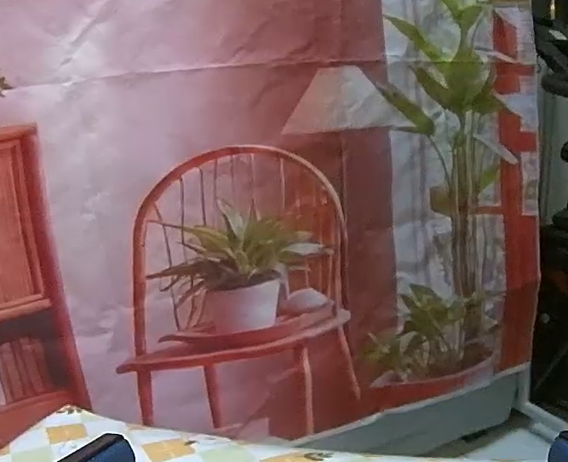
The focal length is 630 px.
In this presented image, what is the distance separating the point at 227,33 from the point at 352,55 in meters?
0.25

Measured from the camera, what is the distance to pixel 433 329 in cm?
134.2

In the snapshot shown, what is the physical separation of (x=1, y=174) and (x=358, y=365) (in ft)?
2.57

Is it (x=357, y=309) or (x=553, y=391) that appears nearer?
(x=357, y=309)

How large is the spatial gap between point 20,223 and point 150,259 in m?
0.23

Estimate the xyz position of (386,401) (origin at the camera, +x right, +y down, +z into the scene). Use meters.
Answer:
(0.217, 0.366, 1.325)

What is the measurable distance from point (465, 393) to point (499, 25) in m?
0.84

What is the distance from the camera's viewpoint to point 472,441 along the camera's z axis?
4.914 ft

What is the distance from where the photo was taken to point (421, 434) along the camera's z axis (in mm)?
1401

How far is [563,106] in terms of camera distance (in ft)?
4.71

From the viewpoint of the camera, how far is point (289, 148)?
1147mm

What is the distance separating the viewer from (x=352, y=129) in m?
1.19

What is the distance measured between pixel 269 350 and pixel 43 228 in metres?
0.48

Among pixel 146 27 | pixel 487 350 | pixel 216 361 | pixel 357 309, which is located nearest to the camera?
pixel 146 27

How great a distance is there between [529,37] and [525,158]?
27.8 centimetres

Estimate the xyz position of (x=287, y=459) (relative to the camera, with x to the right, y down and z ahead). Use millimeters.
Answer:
(1, 259, 694)

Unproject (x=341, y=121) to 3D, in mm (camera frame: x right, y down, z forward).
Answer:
(104, -205, 1179)

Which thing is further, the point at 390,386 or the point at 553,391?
the point at 553,391

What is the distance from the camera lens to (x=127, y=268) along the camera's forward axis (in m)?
1.06

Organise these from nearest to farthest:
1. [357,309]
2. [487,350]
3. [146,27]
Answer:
[146,27] < [357,309] < [487,350]

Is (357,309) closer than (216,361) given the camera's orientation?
No

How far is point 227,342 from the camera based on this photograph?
1159 millimetres

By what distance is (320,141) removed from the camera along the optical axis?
1.17m
